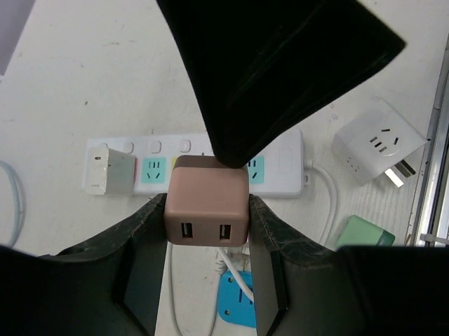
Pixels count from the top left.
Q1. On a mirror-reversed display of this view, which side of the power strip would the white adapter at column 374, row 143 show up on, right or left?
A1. Left

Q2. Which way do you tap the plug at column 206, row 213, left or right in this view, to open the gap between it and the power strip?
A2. Left

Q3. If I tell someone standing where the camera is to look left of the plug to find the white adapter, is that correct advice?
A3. No

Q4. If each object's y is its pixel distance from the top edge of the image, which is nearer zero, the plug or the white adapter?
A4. The white adapter

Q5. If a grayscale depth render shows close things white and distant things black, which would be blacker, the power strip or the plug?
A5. The power strip

